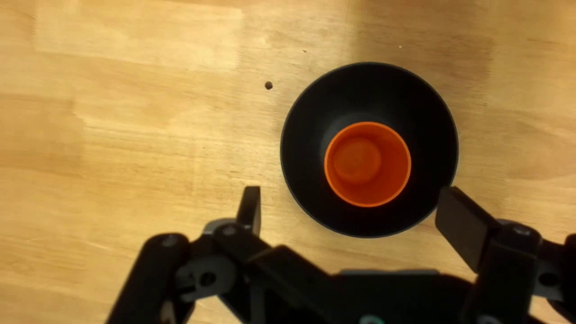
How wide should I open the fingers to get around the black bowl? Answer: ~17.4 centimetres
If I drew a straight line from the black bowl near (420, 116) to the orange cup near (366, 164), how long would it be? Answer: ~7.9 centimetres
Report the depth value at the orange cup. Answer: ~38.7 centimetres
